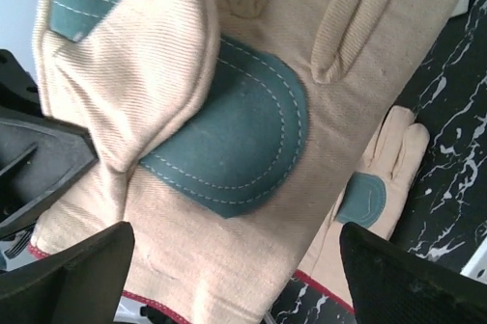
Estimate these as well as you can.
Need depth of the glove at (372, 201) from the camera. (Unit: cm) Answer in a sentence.

The camera depth at the glove at (372, 201) is 43.5 cm.

Ignoring left-right and up-down, how far ahead of the fingers along the tool axis is the fabric at (351, 16)? (Unit: cm) Answer in a sentence.

For the fingertips to be even with the fabric at (351, 16), the arm must advance 2.9 cm.

What side-to-side motion aligns the claw with the glove at (372, 201)? (Unit: cm) Answer in a sentence.

The side-to-side move that centers the gripper on the glove at (372, 201) is 15.0 cm right.

Left or right of the claw is the fabric at (351, 16)? Answer in a sentence.

To center on the fabric at (351, 16), the arm must translate right.

